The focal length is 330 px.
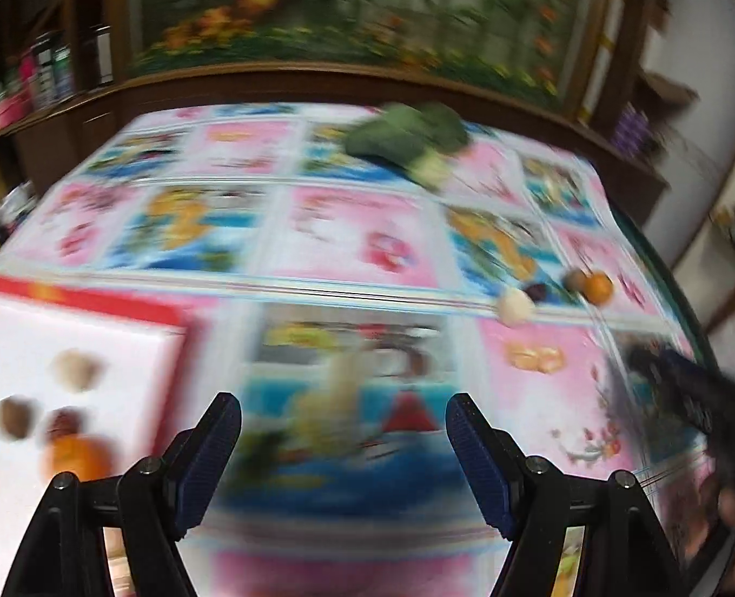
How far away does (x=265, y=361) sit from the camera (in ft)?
0.572

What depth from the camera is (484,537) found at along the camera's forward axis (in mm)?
125

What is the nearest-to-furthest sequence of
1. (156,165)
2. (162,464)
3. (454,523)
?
(162,464) → (454,523) → (156,165)

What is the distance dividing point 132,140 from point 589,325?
57.5 cm

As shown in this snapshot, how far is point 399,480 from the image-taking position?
14.3 cm

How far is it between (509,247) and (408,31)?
1.054m

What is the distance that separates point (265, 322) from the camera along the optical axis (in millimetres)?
192

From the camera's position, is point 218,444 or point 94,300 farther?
point 94,300

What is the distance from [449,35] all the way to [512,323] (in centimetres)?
118.2

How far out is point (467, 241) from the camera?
278mm

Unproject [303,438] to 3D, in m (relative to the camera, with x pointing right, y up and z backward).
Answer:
(-0.031, -0.068, -0.150)

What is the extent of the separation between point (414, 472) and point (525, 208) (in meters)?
0.318

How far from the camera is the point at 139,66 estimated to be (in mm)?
805

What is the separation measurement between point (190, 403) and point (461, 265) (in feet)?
0.694

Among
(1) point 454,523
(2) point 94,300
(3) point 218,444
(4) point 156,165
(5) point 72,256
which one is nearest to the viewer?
(3) point 218,444

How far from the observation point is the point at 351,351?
0.615ft

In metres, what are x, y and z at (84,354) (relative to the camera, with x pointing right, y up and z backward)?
(-0.169, -0.033, -0.145)

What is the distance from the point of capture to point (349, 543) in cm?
11.9

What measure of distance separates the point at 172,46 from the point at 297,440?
1.345 meters

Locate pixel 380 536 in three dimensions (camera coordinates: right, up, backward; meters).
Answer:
(0.008, -0.107, -0.123)

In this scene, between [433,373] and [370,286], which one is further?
[370,286]

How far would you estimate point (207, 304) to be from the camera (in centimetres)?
19.4

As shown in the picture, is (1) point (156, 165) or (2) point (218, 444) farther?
(1) point (156, 165)
